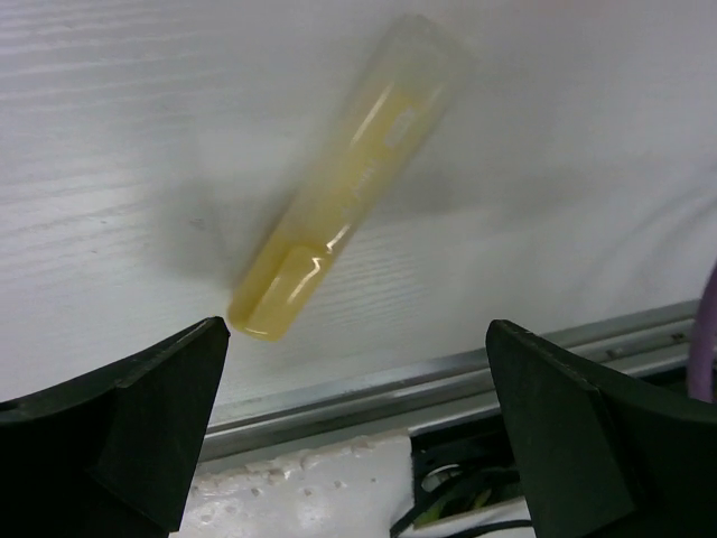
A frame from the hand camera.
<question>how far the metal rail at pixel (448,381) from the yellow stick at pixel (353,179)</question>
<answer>Roughly 127 mm</answer>
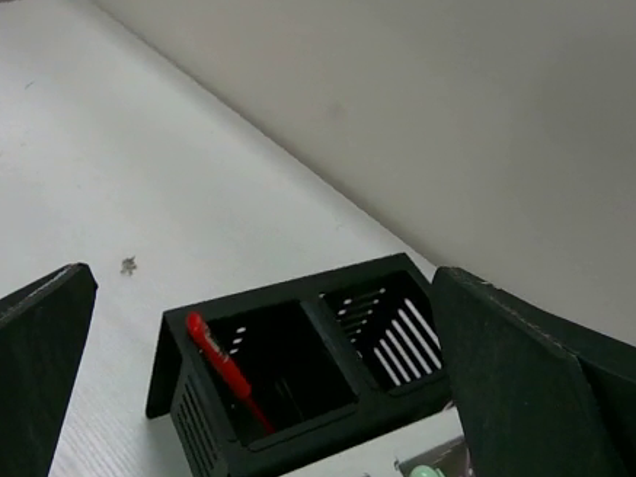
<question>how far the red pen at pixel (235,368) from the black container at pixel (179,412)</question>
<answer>Roughly 70 mm</answer>
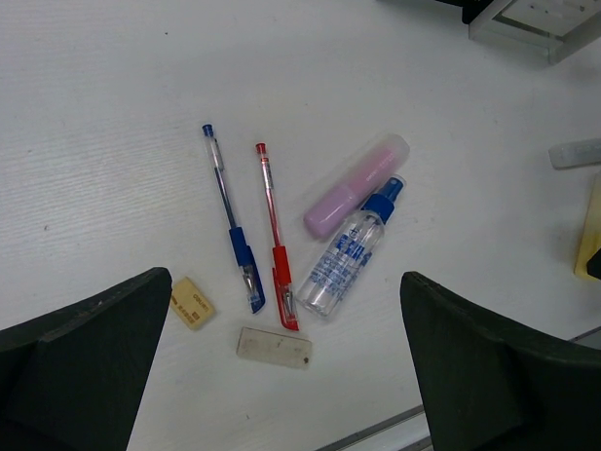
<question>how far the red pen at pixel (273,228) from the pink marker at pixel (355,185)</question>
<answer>Roughly 74 mm</answer>
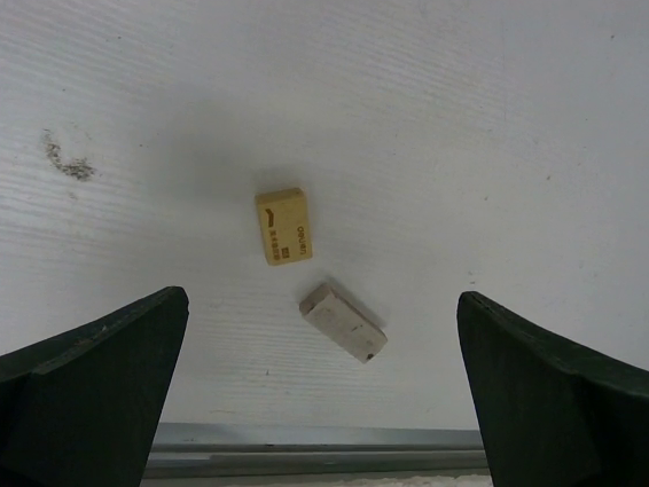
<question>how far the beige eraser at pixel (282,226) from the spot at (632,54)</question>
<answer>Roughly 199 mm</answer>
